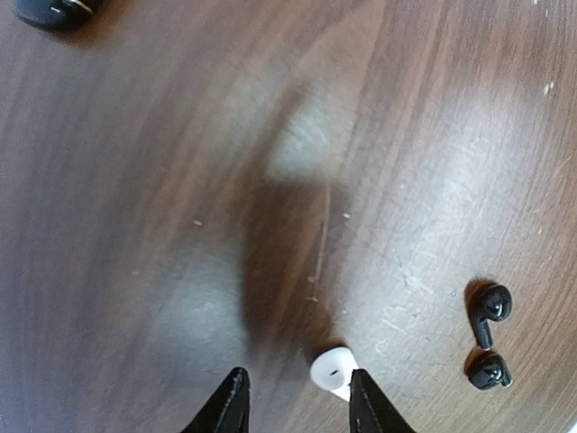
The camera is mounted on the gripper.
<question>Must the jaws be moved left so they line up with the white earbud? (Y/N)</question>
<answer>N</answer>
